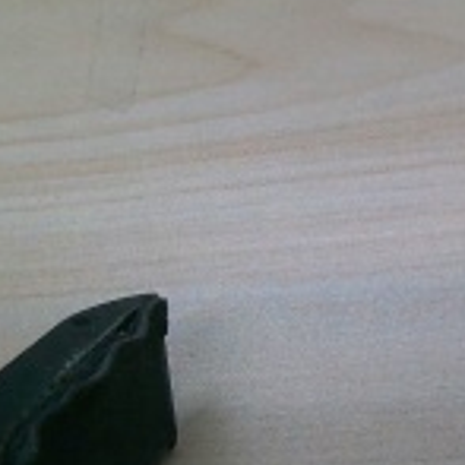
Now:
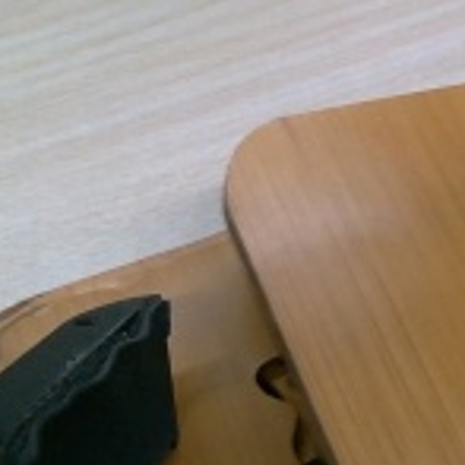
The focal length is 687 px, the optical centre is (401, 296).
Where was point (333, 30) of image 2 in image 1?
out of view
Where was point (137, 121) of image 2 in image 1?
out of view
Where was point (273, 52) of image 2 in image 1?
out of view
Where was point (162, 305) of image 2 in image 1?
on the gripper
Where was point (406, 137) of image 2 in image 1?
out of view
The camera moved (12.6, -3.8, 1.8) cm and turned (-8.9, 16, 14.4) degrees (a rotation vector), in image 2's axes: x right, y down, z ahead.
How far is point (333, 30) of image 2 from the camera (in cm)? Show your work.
In image 1: out of view, so can't triangulate
Estimated depth ≈ 13.9 cm
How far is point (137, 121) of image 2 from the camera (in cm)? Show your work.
In image 1: out of view, so can't triangulate
Estimated depth ≈ 12.5 cm
